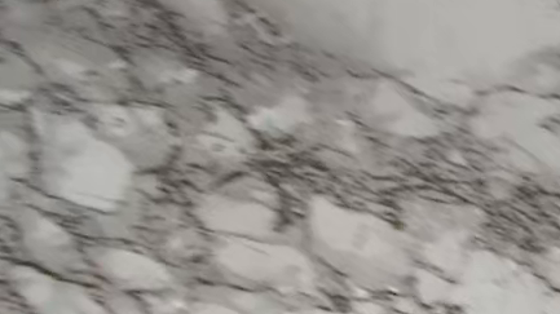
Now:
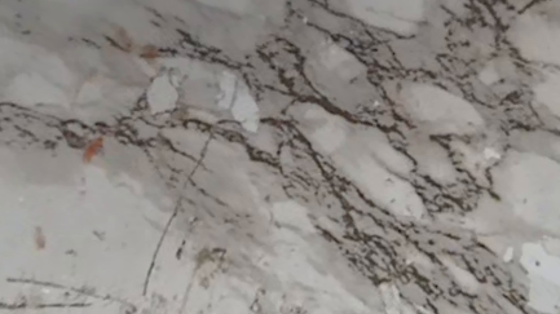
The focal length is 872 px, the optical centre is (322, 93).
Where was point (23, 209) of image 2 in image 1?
out of view
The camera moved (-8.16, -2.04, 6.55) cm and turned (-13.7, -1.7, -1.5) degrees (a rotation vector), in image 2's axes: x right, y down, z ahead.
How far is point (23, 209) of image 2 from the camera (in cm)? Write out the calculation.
Same point in image 1: out of view, so can't triangulate
Depth ≈ 19.3 cm
